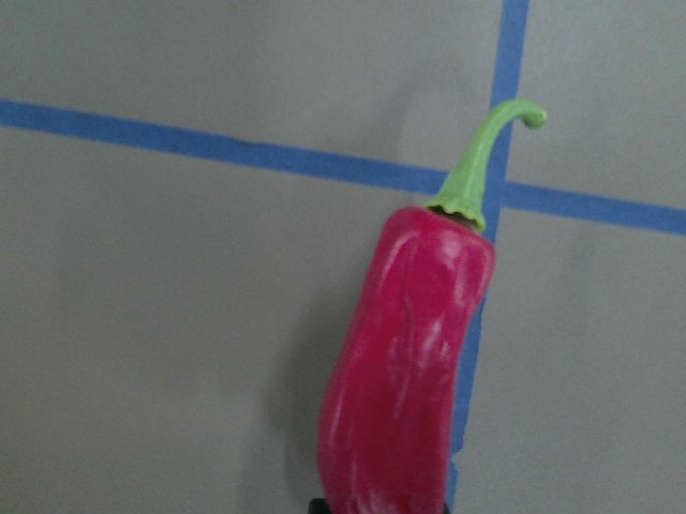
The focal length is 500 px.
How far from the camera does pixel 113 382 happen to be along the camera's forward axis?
19.4cm

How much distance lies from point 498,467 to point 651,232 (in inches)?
4.31

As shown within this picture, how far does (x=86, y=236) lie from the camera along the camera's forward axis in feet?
0.633

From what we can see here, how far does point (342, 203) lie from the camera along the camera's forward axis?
19.3 centimetres

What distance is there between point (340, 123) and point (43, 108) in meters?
0.116

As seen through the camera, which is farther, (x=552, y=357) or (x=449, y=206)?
(x=552, y=357)

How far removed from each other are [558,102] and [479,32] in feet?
0.134

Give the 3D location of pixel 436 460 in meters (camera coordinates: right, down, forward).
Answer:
(0.025, 0.054, 0.133)

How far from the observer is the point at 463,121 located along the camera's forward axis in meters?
0.193

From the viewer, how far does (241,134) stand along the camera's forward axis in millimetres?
192

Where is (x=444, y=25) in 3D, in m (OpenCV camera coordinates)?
(0.039, -0.091, 0.192)

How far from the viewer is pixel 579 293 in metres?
0.194

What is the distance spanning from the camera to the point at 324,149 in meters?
0.192

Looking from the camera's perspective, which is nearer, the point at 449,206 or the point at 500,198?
the point at 449,206

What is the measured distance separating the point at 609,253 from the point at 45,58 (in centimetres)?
23.3

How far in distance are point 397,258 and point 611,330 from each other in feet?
0.360

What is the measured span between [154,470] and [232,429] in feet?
0.114

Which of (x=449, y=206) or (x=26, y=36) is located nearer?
(x=449, y=206)

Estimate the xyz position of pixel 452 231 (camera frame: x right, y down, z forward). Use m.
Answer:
(0.030, -0.007, 0.136)

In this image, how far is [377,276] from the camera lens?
0.143m

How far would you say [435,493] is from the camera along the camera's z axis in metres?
0.133
